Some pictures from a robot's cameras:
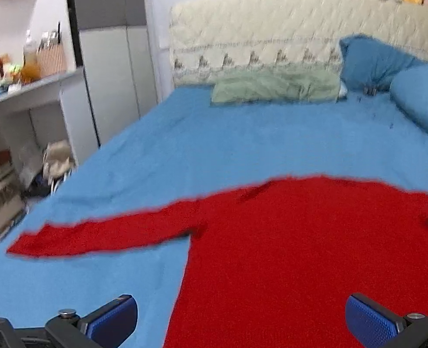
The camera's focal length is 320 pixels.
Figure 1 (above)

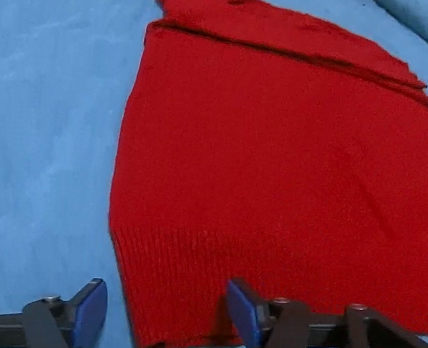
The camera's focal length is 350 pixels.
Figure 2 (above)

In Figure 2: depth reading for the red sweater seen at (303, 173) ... 260 millimetres
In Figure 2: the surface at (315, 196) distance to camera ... 246 millimetres
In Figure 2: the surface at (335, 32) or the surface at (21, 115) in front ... The surface at (21, 115)
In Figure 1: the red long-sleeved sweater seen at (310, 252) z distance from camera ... 498 millimetres
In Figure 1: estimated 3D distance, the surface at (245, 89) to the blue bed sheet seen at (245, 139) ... 577 millimetres
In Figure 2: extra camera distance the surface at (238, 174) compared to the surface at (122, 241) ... 59 millimetres
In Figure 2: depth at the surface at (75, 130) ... 229 millimetres
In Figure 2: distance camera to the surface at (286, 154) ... 271 millimetres
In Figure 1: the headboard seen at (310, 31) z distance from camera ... 1694 millimetres
